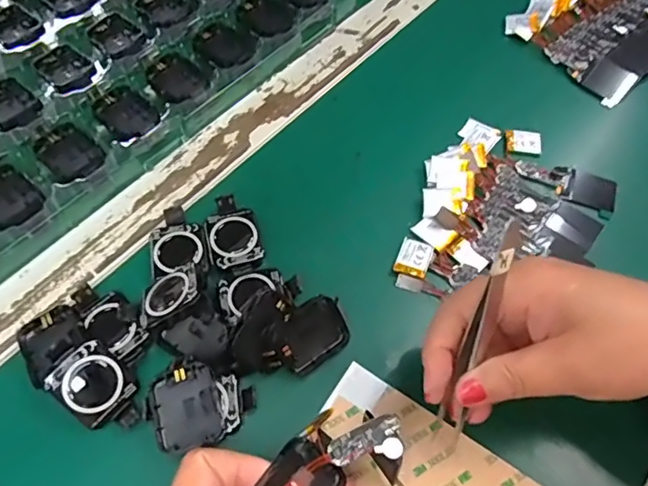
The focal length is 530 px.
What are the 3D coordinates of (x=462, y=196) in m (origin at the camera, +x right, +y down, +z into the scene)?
(0.090, -0.031, 0.347)

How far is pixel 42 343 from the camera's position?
28.5cm

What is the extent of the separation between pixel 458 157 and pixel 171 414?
0.787ft

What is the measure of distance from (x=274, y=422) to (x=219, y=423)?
0.033 meters

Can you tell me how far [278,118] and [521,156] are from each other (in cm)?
17.6

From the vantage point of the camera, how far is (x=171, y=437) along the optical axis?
0.871ft

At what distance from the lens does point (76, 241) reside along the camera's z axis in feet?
1.080

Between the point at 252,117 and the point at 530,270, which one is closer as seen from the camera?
the point at 530,270

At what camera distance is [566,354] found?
0.223 meters

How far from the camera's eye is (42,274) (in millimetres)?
317

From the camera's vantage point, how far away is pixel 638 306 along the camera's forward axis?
223mm

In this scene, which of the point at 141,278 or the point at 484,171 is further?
the point at 484,171

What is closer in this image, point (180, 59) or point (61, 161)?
point (61, 161)

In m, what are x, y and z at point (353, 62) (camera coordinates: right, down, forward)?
(0.023, -0.141, 0.417)

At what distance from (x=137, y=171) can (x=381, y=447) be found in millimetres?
235

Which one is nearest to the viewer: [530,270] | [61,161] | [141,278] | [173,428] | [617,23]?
[530,270]

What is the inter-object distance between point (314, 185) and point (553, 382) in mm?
200

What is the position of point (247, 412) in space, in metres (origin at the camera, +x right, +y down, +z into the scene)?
(-0.041, 0.091, 0.285)

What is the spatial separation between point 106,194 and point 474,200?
0.242 m

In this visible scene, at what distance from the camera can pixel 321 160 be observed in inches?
14.73

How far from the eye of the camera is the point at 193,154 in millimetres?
367

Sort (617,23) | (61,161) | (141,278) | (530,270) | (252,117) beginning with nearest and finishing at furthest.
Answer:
(530,270)
(141,278)
(61,161)
(252,117)
(617,23)

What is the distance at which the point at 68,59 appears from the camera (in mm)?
392
